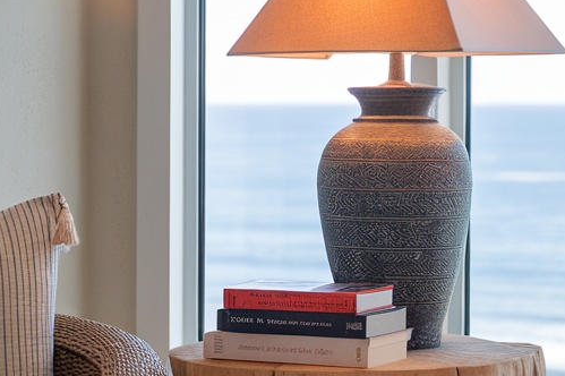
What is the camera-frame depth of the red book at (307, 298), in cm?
218.9
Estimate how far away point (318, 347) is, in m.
2.182
